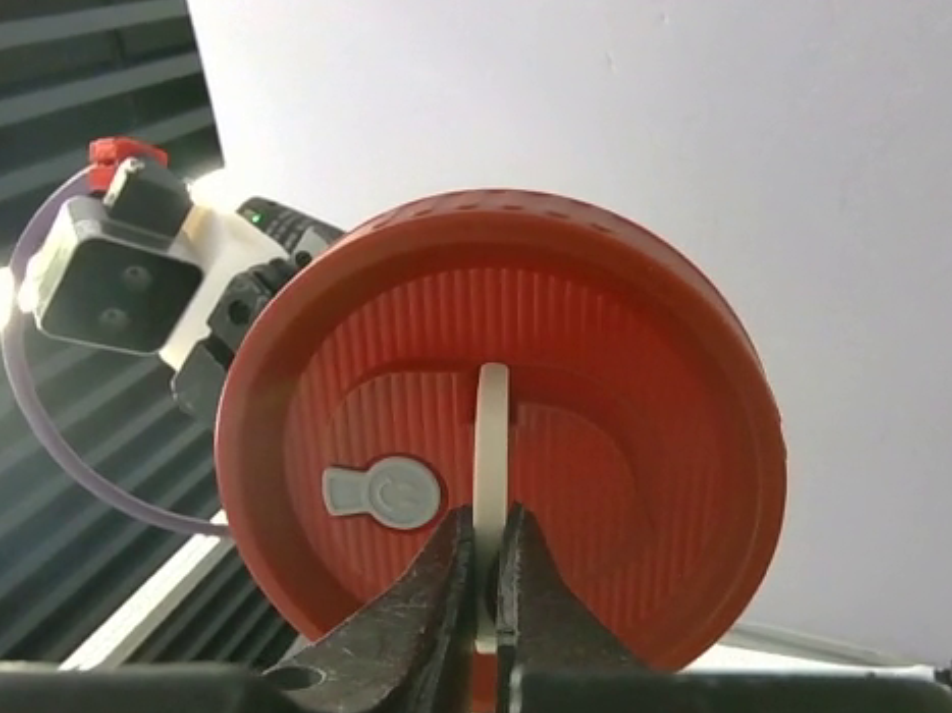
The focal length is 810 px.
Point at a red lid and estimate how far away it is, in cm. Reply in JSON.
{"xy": [649, 455], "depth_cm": 15.4}
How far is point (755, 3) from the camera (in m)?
0.568
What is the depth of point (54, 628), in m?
2.466
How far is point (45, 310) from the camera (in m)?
0.249
